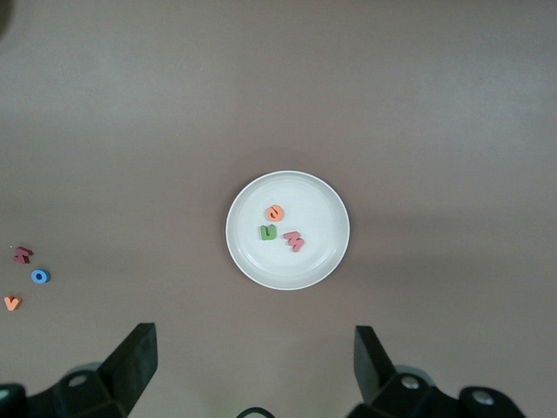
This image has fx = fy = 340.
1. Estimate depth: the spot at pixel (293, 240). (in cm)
56 centimeters or so.
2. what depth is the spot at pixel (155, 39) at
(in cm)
Its depth is about 50 centimeters.
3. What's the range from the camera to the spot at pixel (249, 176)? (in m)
Approximately 0.55 meters.
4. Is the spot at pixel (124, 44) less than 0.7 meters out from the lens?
Yes
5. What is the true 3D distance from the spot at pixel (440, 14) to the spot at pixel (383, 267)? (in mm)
Somewhere around 407 millimeters.
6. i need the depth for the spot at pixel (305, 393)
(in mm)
Close to 629 millimeters.
